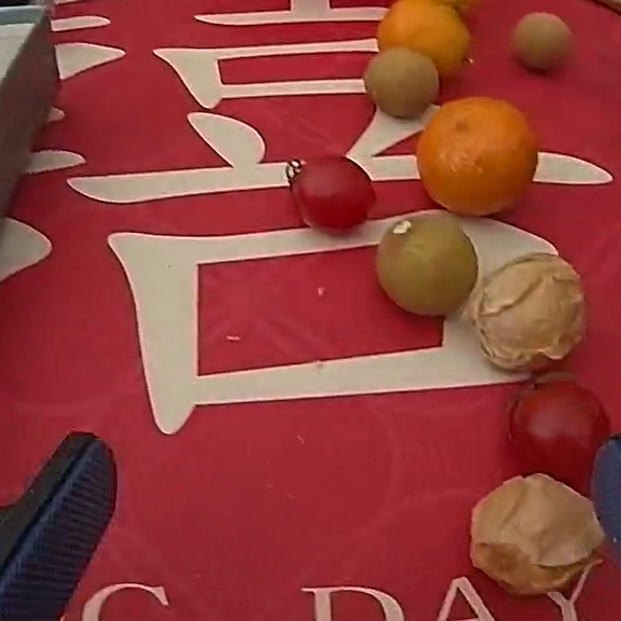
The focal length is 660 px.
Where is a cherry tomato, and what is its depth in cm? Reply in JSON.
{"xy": [329, 190], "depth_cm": 18.3}
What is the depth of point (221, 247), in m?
0.188
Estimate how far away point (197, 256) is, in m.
0.185
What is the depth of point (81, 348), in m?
0.160
